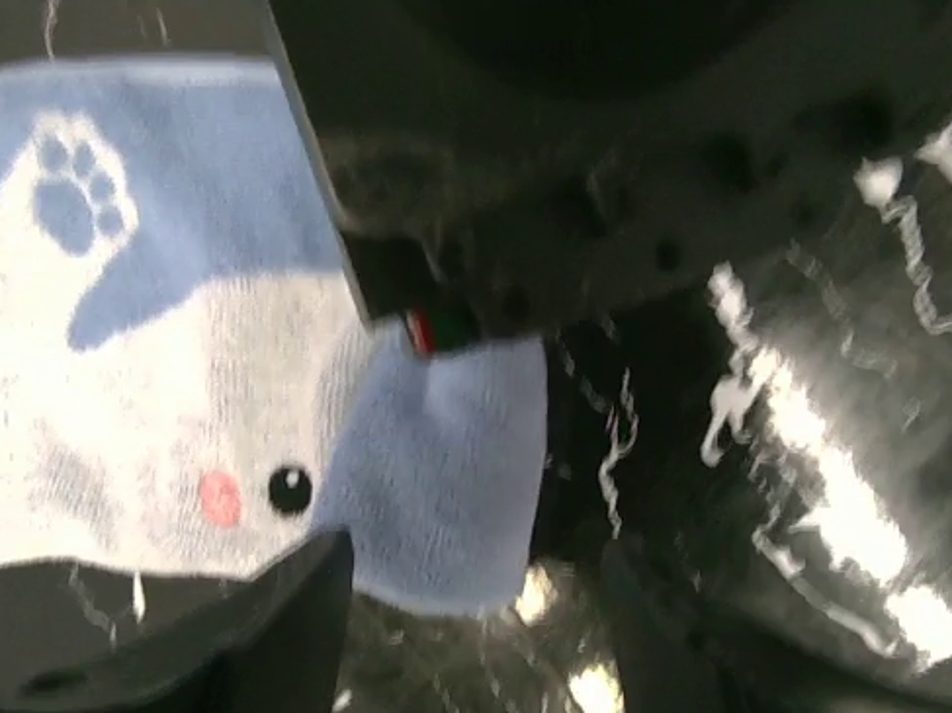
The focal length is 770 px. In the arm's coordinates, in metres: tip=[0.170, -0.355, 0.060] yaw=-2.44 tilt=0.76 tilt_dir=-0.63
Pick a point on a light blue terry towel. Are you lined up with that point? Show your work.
Light blue terry towel: pixel (135, 377)
Spot straight below the gripper: (509, 516)
Error right in the picture ≈ -0.104 m
Error up in the picture ≈ 0.030 m
Picture right, in the arm's axes = (cos(yaw), sin(yaw)) = (cos(-2.44), sin(-2.44)) = (-0.764, -0.645)
Picture up, in the arm's axes = (-sin(yaw), cos(yaw)) = (0.645, -0.764)
Move = error right × picture right + error up × picture up = -0.104 × (-0.764, -0.645) + 0.030 × (0.645, -0.764) = (0.099, 0.044) m
Target = tip + move = (0.170, -0.355) + (0.099, 0.044) = (0.269, -0.311) m
Length of the move = √(0.099² + 0.044²) = 0.108 m
Lined up (within 0.02 m)? 0.108 ≥ 0.02, so no
